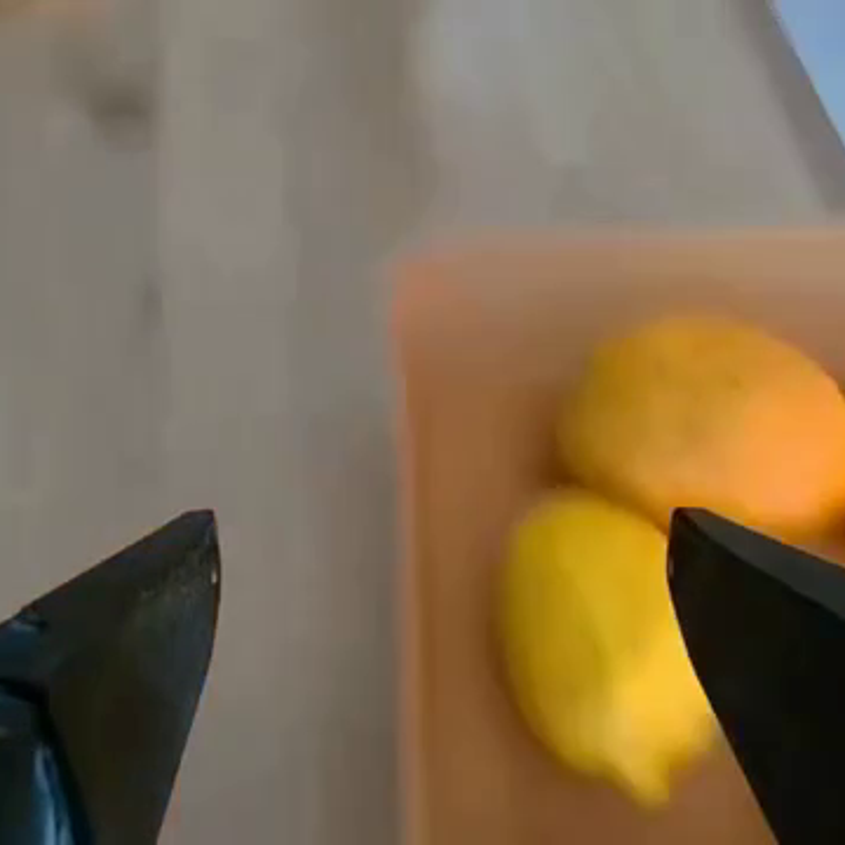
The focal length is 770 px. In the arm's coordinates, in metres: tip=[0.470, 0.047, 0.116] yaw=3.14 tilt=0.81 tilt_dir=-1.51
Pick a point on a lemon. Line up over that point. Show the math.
Lemon: pixel (611, 700)
Spot straight below the gripper: (433, 669)
Gap right in the picture ≈ 0.037 m
Gap up in the picture ≈ -0.013 m
Picture right, in the arm's axes = (cos(yaw), sin(yaw)) = (cos(3.14), sin(3.14)) = (-1.000, 0.002)
Picture up, in the arm's axes = (-sin(yaw), cos(yaw)) = (-0.002, -1.000)
Move = gap right * picture right + gap up * picture up = 0.037 * (-1.000, 0.002) + (-0.013) * (-0.002, -1.000) = (-0.037, 0.013) m
Target = tip + move = (0.470, 0.047) + (-0.037, 0.013) = (0.433, 0.060) m
Distance to move = sqrt((-0.037)^2 + 0.013^2) = 0.039 m
Already lined up (within 0.02 m)? 0.039 >= 0.02, so no
